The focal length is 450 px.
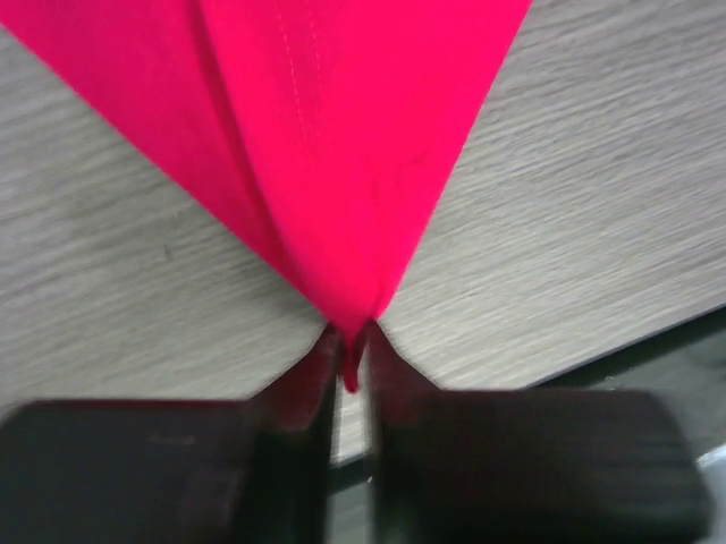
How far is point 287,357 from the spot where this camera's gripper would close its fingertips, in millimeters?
26

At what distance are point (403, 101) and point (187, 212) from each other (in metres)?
0.065

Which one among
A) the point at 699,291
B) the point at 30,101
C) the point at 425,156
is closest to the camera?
the point at 30,101

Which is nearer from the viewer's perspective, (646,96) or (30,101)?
(30,101)

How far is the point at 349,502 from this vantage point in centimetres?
20.4

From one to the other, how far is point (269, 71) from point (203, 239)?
1.91 inches

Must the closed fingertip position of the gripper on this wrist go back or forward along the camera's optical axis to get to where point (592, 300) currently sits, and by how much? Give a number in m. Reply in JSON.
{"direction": "forward", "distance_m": 0.032}

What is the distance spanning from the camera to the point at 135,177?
4.40 inches

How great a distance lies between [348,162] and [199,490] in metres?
0.104

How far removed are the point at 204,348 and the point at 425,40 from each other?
0.365 ft

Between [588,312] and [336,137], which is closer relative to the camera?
[336,137]

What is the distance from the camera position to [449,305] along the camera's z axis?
0.162 m

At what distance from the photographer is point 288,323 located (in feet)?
0.481

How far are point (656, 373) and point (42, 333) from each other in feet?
0.845

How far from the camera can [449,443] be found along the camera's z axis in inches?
1.31

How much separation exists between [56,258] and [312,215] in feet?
0.226

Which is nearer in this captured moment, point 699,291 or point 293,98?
point 293,98

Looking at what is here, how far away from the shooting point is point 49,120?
0.101 meters

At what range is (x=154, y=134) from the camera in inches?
4.21

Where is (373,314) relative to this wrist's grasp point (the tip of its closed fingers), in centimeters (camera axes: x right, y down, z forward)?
(0.7, -0.5, 0.1)

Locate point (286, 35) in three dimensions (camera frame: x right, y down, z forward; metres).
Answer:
(-0.018, -0.056, 0.104)

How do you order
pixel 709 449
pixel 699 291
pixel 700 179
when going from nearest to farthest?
pixel 700 179
pixel 699 291
pixel 709 449

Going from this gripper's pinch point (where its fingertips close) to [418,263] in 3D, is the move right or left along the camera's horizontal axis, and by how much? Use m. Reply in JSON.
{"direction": "right", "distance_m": 0.021}

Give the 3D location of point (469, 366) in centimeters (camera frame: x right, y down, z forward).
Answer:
(4.3, 3.7, 18.1)

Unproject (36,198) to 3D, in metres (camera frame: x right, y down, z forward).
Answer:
(-0.080, -0.019, 0.108)

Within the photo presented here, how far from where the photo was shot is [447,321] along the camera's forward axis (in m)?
0.165

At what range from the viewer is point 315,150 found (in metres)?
0.119
